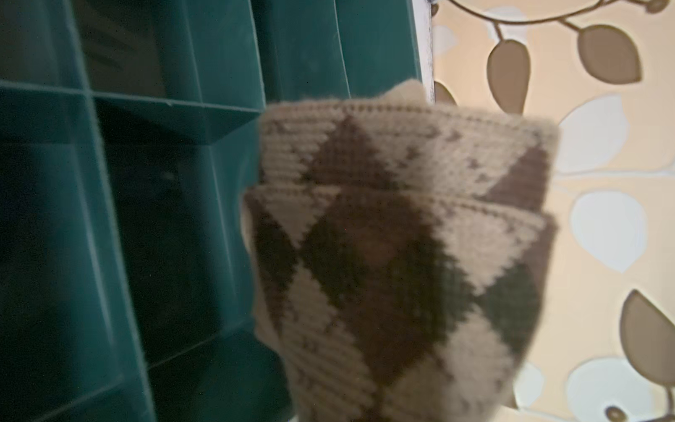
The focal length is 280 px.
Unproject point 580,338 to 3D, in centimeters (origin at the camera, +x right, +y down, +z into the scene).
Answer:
(27.6, 13.5, 29.8)

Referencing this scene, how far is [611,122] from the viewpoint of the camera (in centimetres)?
28.5

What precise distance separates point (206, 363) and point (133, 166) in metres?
0.104

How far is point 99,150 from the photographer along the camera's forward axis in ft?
0.295

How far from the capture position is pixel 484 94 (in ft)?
1.240

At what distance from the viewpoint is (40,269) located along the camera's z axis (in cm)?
12.9

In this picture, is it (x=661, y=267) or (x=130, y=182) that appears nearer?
(x=130, y=182)

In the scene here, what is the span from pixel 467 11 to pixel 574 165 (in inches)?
10.14

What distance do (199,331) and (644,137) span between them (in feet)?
1.411

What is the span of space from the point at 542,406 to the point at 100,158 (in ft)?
1.504

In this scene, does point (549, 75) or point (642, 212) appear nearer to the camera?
point (642, 212)

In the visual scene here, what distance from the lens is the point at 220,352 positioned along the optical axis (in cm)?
16.6

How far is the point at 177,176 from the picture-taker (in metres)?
0.166

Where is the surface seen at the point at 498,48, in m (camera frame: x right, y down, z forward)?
(0.221, -0.207, 0.368)

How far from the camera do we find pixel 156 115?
11.5 centimetres

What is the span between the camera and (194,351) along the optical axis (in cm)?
16.5

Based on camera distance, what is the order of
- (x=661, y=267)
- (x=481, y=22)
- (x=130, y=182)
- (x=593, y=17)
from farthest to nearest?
1. (x=481, y=22)
2. (x=593, y=17)
3. (x=661, y=267)
4. (x=130, y=182)

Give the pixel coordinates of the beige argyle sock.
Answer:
[399,248]
